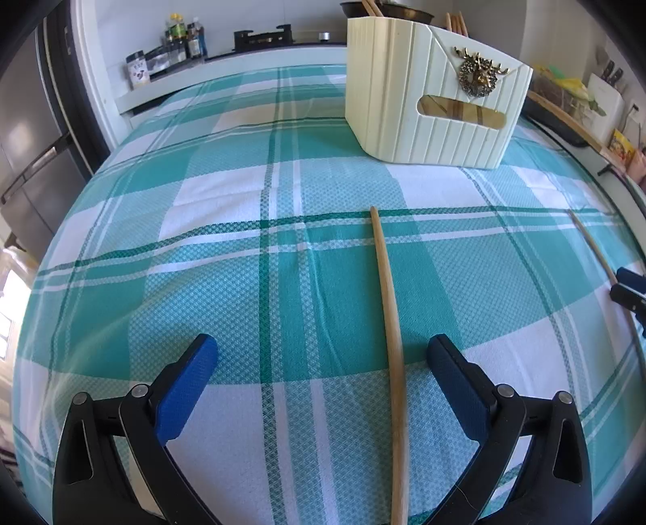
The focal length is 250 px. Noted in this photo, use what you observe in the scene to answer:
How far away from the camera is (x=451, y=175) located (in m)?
0.187

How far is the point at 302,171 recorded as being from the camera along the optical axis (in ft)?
0.609

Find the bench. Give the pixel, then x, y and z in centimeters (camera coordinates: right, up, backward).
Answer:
(226,250), at (-5.6, 1.0, -14.1)

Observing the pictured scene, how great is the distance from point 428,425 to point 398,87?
205 mm

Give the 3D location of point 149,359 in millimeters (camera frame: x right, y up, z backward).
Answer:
(-90, -48, -102)

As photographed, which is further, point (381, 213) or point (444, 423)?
point (381, 213)

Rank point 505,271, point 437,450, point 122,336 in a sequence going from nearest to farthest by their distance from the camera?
point 437,450 → point 122,336 → point 505,271

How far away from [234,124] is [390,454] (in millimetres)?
333

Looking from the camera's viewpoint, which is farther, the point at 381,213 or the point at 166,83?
the point at 166,83

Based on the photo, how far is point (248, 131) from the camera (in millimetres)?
237

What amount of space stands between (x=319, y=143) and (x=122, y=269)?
19.7 cm

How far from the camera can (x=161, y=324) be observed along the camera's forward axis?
0.113m

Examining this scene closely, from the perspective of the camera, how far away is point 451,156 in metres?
0.187

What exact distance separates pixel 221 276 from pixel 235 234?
32mm

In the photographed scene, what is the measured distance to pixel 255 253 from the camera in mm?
140

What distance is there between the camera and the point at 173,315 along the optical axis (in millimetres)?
116

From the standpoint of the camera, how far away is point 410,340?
0.362 ft

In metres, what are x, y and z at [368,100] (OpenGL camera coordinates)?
(0.038, 0.134, -0.166)
